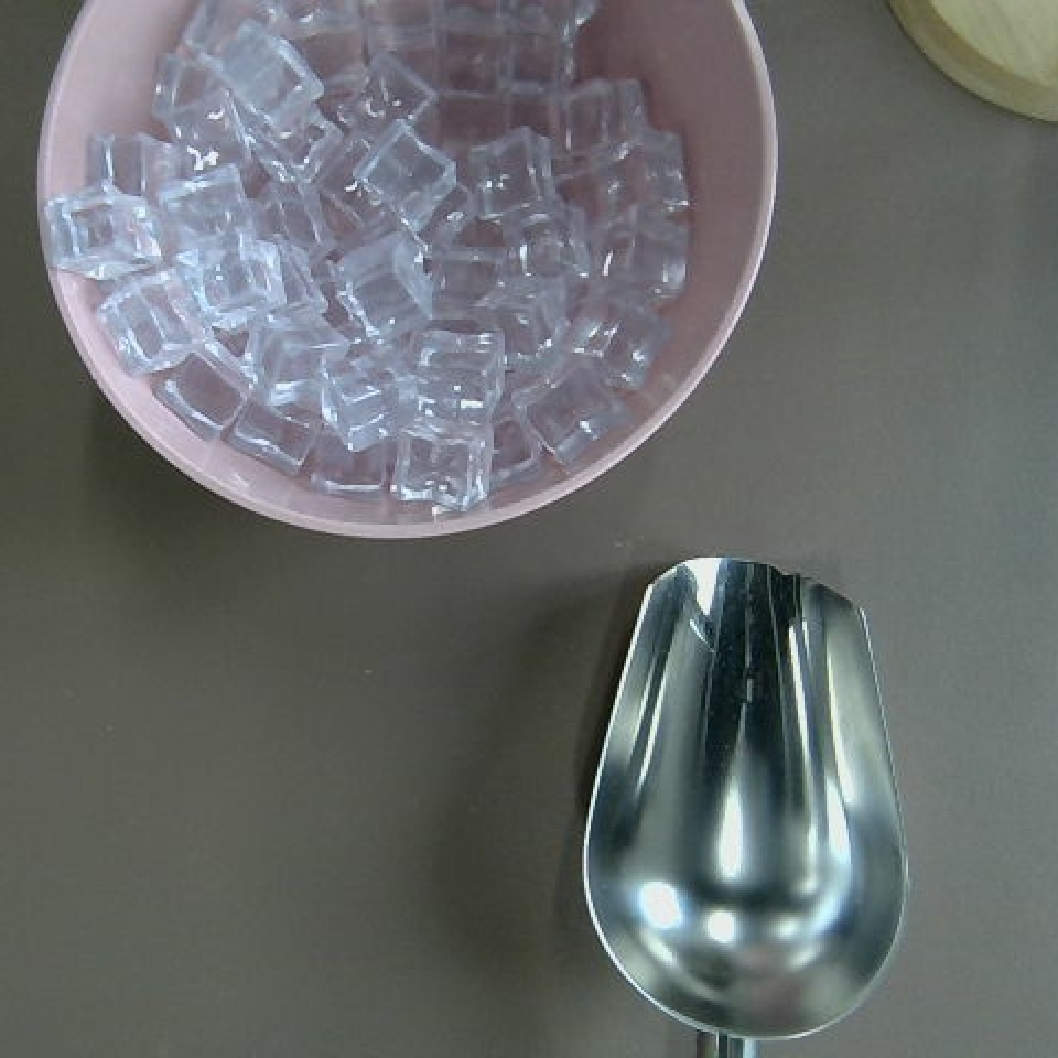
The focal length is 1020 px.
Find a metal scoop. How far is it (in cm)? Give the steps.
Pixel: (743, 832)
Opposite edges: (591, 807), (898, 807)
Size in the image = 898 - 591 = 307 px
Actual size ≈ 9.5 cm
Distance from the camera = focal length · actual size / size in the image = 1020 · 9.5 / 307 = 31.6 cm
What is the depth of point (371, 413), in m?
0.304
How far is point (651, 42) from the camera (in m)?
0.301
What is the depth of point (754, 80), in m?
0.263
